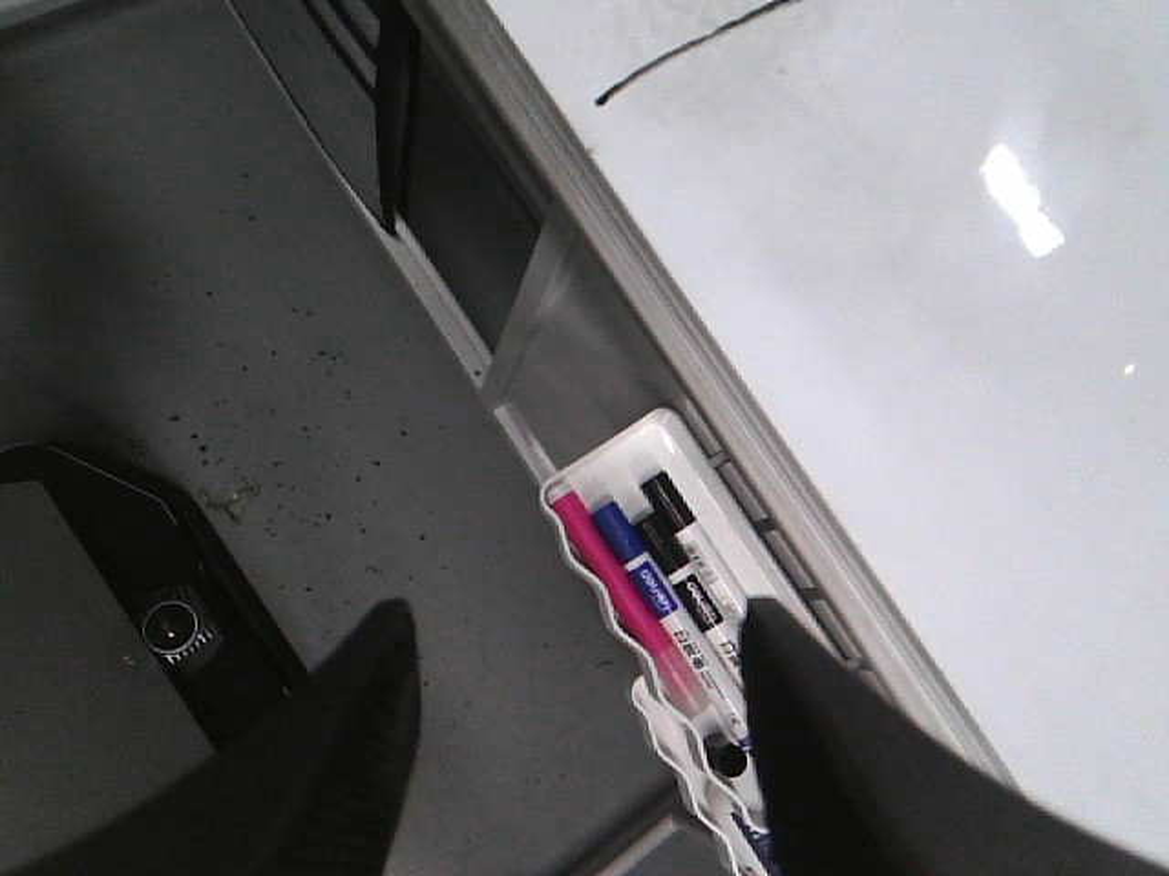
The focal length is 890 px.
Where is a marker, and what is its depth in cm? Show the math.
Pixel: (684, 688)
Edge pixels: (555, 484), (699, 715)
Span in the image = sqrt((699 - 555)**2 + (715 - 484)**2) = 272 px
True span ~ 13.5 cm
Distance = focal length * true span / span in the image = 890 * 13.5 / 272 = 44.2 cm
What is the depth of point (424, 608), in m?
1.056
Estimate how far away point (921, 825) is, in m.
0.068
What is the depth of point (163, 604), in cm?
82.9
